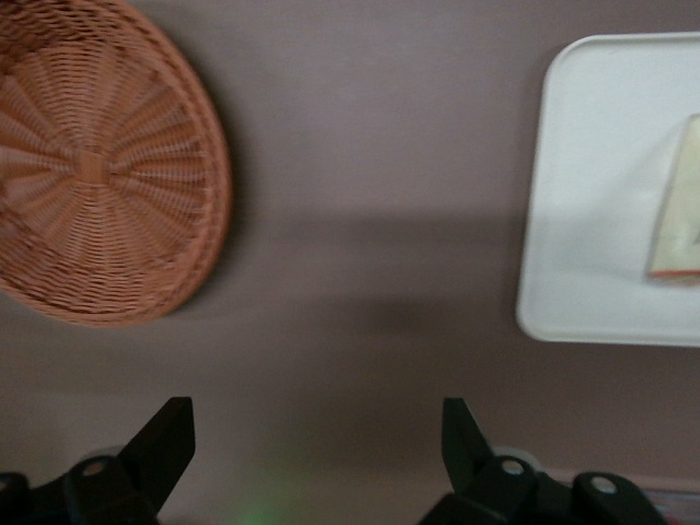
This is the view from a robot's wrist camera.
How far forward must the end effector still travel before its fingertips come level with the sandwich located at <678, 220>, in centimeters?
The sandwich located at <678, 220>: 21.8 centimeters.

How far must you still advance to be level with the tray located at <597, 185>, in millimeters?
222 millimeters more.

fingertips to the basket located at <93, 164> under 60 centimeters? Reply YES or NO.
YES

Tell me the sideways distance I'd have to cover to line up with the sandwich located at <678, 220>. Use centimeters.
Approximately 29.9 centimeters right.

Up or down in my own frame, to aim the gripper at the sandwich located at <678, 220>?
To aim directly at the sandwich located at <678, 220>, the end effector must shift, in its own frame, up.

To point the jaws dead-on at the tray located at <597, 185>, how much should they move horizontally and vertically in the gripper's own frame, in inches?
The in-plane displacement from the gripper axis to the tray located at <597, 185> amounts to 9.0 inches right and 3.5 inches up.

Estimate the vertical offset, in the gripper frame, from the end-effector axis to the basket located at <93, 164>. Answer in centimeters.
The up/down move of the end effector in its own frame that lines it up with the basket located at <93, 164> is 10.9 centimeters up.

